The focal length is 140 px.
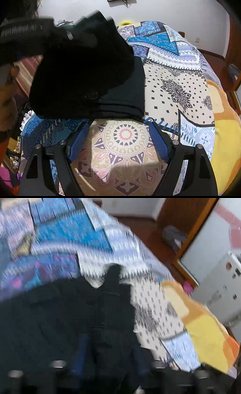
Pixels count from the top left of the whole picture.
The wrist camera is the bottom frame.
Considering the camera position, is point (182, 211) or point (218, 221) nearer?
point (218, 221)

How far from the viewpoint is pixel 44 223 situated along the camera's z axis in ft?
1.61

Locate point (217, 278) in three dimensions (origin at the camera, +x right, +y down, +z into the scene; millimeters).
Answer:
(678, -128, 840)

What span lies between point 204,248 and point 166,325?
118.0 cm

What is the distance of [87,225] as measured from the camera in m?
0.51

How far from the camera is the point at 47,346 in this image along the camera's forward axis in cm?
17.1

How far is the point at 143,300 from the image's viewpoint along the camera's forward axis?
0.38 metres

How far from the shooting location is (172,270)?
144.5cm

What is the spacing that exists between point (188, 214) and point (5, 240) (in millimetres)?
2121

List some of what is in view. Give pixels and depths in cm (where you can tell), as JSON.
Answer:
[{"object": "white box-shaped appliance", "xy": [233, 283]}, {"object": "pants", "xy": [43, 328]}, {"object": "wooden floor", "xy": [146, 229], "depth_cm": 192.0}]

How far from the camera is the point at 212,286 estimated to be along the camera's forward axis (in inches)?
35.04

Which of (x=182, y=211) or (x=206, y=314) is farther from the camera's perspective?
(x=182, y=211)

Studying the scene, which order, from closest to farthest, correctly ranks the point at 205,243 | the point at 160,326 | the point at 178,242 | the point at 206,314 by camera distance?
the point at 160,326, the point at 206,314, the point at 205,243, the point at 178,242

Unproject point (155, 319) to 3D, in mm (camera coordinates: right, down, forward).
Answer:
(87, 58, 352)

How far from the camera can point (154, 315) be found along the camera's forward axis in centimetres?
35.9

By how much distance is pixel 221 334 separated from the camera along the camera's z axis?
0.35 meters

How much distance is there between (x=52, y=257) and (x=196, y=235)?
1.34 m

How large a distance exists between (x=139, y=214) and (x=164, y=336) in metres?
2.21
